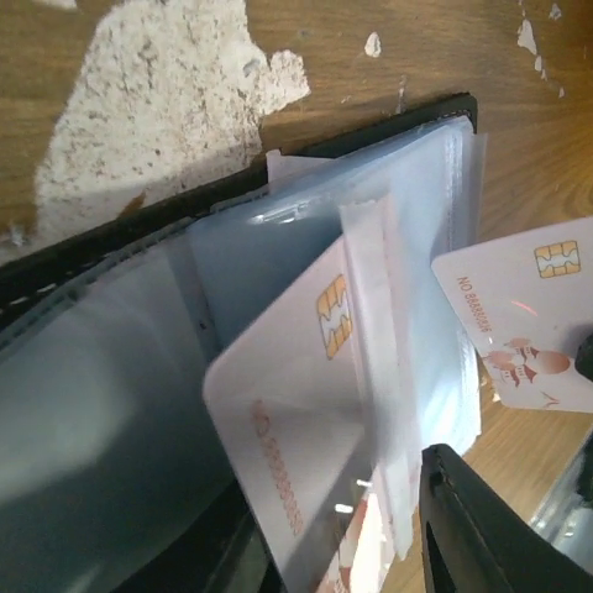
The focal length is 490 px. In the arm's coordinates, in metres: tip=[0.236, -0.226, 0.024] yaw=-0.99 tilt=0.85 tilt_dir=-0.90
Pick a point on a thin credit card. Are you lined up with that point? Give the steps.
Thin credit card: pixel (530, 293)
Spot straight below the gripper: (355, 475)
Gap right in the picture ≈ 0.053 m
Gap up in the picture ≈ 0.025 m
Picture right, in the arm's axes = (cos(yaw), sin(yaw)) = (cos(-0.99), sin(-0.99)) = (0.549, -0.836)
Picture up, in the arm's axes = (-sin(yaw), cos(yaw)) = (0.836, 0.549)
Move = gap right · picture right + gap up · picture up = 0.053 · (0.549, -0.836) + 0.025 · (0.836, 0.549) = (0.050, -0.031) m
Goal = tip + move = (0.236, -0.226) + (0.050, -0.031) = (0.286, -0.257) m
Length of the move = √(0.050² + (-0.031)²) = 0.059 m
Lined up (within 0.02 m)? 0.059 ≥ 0.02, so no
